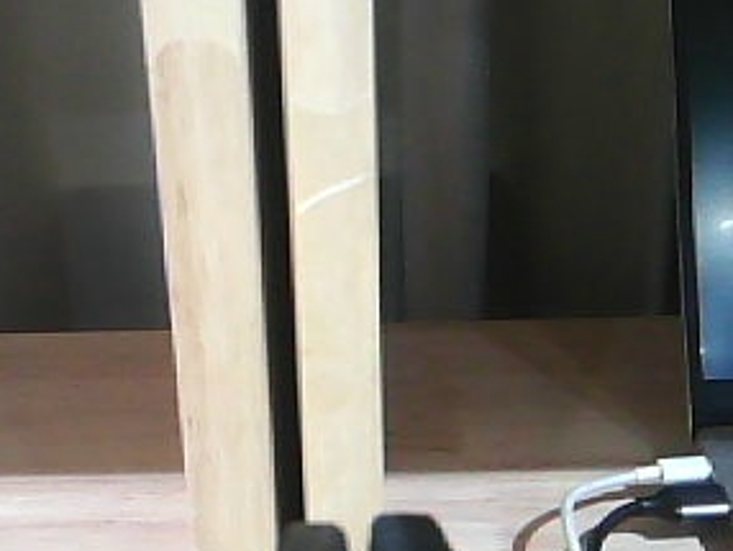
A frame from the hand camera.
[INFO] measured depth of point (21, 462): 19.3 in
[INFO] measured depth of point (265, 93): 9.0 in
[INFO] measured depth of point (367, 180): 9.3 in
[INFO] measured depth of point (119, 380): 22.0 in
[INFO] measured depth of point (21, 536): 17.4 in
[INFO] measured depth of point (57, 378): 22.1 in
